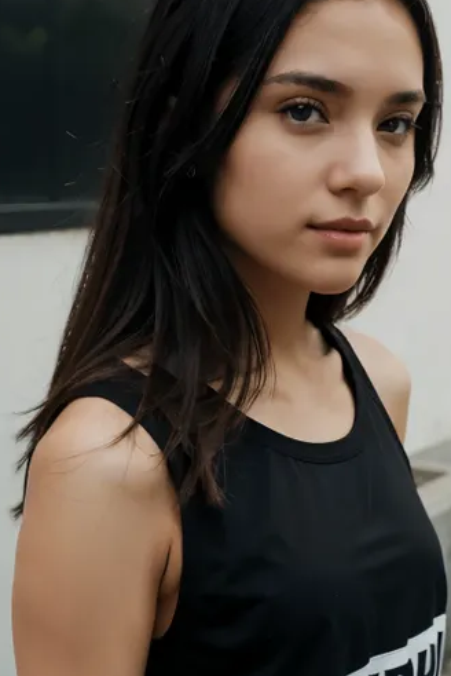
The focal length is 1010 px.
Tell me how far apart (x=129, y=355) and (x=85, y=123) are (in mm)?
1475

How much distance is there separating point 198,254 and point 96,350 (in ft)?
0.57

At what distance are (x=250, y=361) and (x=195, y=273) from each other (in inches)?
5.2

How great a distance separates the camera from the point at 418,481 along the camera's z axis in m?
4.27

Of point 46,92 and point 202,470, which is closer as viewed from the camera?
point 202,470

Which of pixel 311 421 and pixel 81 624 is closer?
pixel 81 624

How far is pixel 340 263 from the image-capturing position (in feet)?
4.01

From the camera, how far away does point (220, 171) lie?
1219mm

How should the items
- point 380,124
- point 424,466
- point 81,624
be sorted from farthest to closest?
point 424,466
point 380,124
point 81,624

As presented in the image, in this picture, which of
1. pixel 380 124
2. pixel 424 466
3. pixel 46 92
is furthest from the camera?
pixel 424 466

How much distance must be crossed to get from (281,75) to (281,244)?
0.64 ft

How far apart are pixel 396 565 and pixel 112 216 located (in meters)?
0.57

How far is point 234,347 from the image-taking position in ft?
4.14

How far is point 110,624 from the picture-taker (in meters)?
1.06

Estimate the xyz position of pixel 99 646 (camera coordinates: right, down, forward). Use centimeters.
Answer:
(-13, 32, 106)

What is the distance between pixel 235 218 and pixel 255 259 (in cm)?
11

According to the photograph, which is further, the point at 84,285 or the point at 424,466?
the point at 424,466

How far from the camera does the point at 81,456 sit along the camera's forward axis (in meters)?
1.06

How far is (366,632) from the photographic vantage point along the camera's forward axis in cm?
120

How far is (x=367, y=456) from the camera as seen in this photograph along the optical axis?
134 cm

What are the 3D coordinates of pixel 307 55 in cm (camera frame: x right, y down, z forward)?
(9, -32, 116)

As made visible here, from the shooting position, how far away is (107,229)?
1.30 meters

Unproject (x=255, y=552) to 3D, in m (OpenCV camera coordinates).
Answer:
(0.03, 0.24, 1.13)
